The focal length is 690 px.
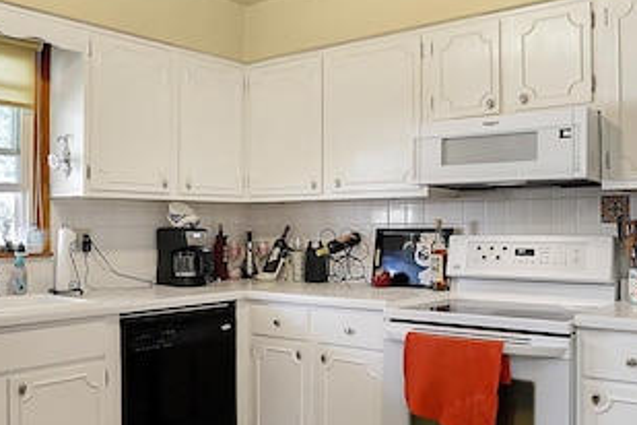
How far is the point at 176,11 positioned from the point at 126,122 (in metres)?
0.66

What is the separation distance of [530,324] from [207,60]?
2223 mm

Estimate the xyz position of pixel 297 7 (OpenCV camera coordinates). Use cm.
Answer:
(-11, -109, 371)

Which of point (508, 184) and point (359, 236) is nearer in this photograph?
point (508, 184)

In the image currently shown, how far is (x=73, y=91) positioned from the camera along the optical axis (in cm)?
323

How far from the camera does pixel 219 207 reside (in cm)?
411

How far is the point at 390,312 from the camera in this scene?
2835mm

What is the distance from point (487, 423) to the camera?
2447 millimetres

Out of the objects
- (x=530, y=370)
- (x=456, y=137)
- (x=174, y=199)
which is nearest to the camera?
(x=530, y=370)

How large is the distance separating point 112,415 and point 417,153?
1.69 m

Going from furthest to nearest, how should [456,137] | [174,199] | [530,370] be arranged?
1. [174,199]
2. [456,137]
3. [530,370]

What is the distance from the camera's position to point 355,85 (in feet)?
11.4

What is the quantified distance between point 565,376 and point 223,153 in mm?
2163

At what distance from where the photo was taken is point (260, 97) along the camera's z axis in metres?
3.87

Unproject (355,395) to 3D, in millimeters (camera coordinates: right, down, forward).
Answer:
(165, 805, 3040)

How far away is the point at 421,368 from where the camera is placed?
262cm

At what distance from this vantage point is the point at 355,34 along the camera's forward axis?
3457mm

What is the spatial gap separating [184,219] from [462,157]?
1.58 m

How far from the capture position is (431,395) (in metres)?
2.59

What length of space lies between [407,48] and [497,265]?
1.10m

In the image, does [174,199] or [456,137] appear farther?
[174,199]

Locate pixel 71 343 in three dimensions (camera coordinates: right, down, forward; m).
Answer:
(-0.96, 0.51, 2.72)

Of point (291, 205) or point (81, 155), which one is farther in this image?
point (291, 205)
